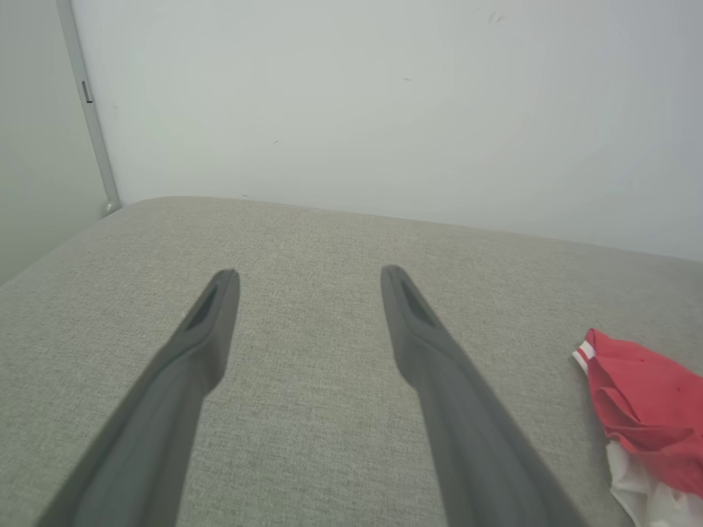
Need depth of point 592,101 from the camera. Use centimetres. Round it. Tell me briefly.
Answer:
In camera coordinates, point 592,101 has a depth of 55 centimetres.
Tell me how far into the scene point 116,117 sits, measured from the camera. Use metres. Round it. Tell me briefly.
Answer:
Seen from the camera, point 116,117 lies at a depth of 0.64 metres.
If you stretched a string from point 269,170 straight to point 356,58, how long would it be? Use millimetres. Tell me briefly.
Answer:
Measured point to point, point 269,170 and point 356,58 are 246 millimetres apart.
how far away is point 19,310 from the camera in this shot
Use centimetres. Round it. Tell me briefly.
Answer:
The distance between the lens and point 19,310 is 28 centimetres.
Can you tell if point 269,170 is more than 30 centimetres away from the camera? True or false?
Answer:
true
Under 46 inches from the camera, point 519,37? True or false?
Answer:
true
